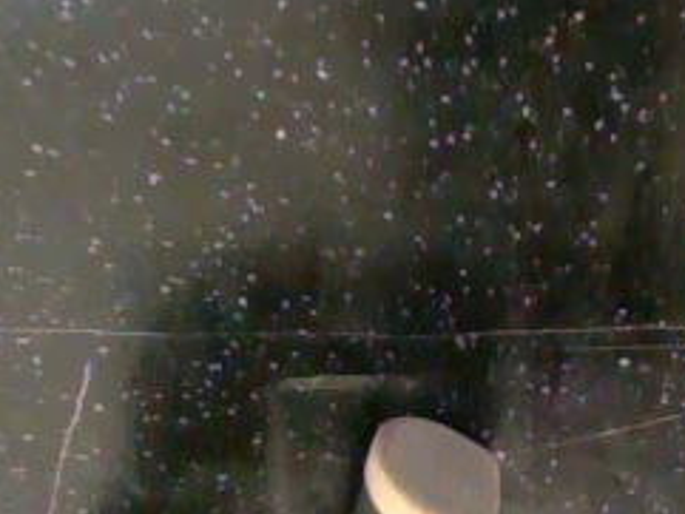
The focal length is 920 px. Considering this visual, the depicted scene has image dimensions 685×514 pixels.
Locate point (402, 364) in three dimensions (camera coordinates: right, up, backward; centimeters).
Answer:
(0.6, -1.0, -8.5)

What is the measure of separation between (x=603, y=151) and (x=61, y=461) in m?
0.059

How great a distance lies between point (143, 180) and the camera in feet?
0.279

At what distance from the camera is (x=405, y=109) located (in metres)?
0.079

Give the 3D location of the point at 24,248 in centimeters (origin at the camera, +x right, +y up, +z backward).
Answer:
(-2.7, 0.1, -8.8)

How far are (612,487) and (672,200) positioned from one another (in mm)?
29

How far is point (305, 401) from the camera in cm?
8.7

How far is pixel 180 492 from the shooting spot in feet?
0.301

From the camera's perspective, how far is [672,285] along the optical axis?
0.259 feet

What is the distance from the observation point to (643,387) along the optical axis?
0.268 feet

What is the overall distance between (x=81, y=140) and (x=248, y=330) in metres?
0.021

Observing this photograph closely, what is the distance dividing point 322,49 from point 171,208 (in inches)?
0.76

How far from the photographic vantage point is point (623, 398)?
82 millimetres

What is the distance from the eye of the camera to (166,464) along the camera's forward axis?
0.091 m

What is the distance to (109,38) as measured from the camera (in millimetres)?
82

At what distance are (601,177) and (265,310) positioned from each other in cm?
3.2

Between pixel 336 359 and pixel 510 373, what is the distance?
0.052 feet

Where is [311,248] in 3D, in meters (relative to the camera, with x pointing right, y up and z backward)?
(-0.002, 0.001, -0.084)
